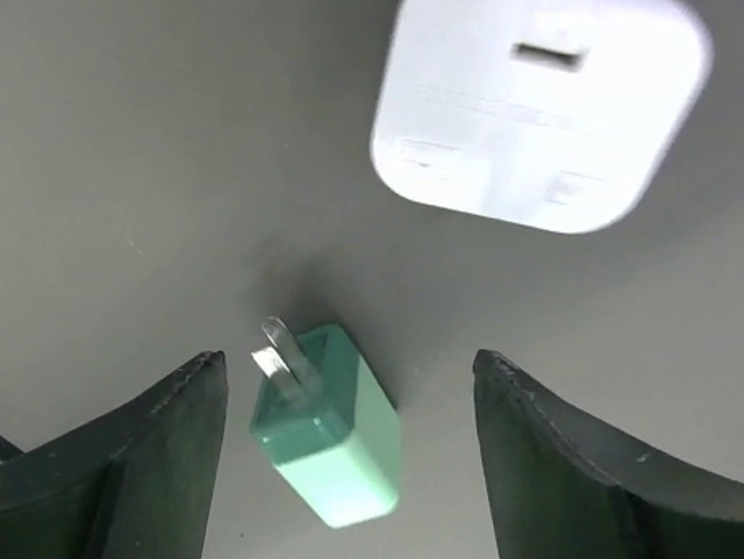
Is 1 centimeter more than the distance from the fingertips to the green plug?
no
